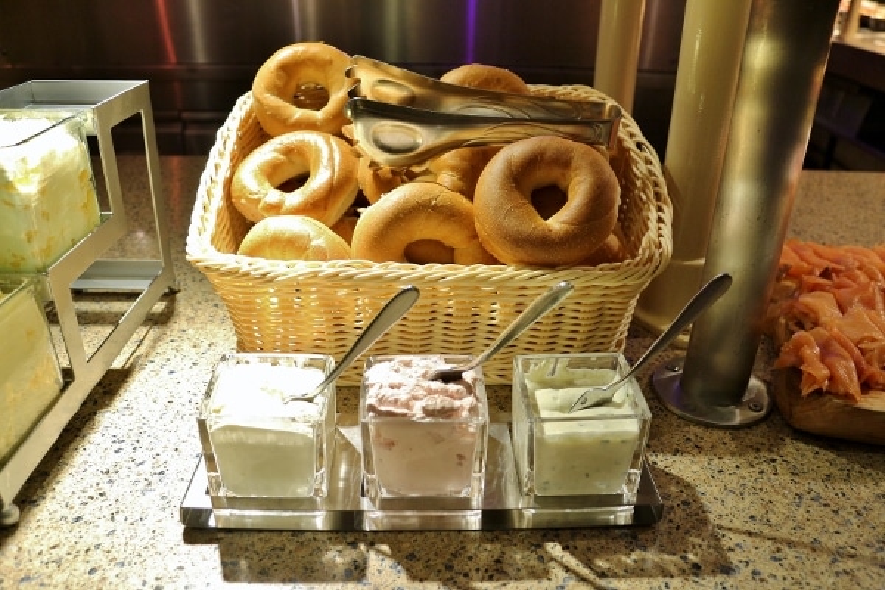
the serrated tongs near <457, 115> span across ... 5 centimetres
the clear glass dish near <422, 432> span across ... 8 centimetres
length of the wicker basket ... 36 centimetres
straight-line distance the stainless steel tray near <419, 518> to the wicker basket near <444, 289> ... 17 centimetres
